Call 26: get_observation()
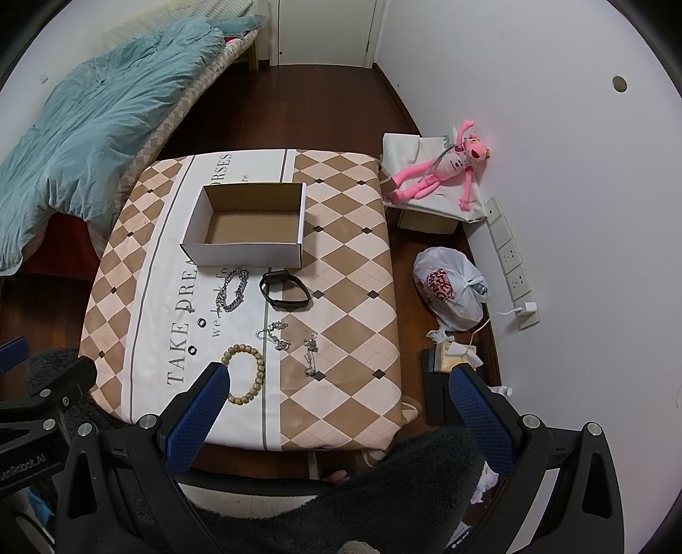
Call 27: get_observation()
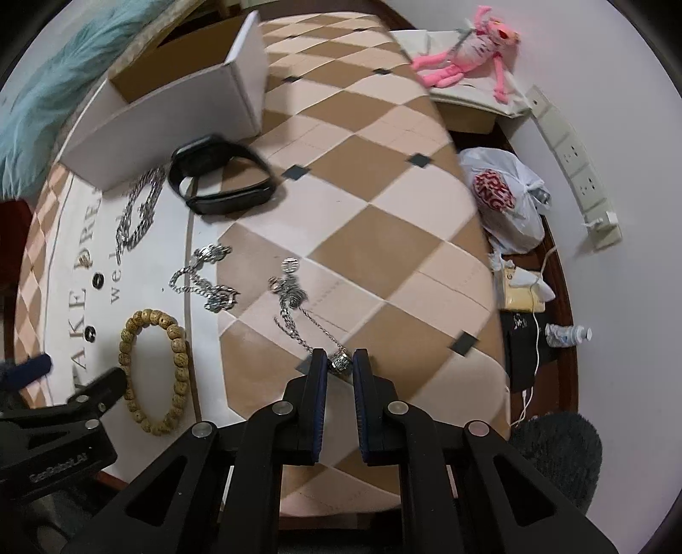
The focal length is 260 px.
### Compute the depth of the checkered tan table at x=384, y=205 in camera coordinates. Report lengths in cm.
15.0

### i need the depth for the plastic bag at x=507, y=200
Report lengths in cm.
44.0

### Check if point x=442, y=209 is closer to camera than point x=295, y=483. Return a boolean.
false

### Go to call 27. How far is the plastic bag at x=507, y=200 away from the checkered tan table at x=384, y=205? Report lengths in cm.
45.3

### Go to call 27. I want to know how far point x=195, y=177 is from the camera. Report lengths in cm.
16.0

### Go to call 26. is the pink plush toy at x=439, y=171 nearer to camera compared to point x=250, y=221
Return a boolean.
false

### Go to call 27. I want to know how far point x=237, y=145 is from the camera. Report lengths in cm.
14.1

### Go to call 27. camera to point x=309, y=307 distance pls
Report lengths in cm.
14.0

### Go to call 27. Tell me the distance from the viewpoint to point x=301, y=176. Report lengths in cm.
15.6

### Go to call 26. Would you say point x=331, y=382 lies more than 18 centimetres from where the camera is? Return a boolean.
true

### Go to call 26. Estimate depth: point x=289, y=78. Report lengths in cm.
155.4

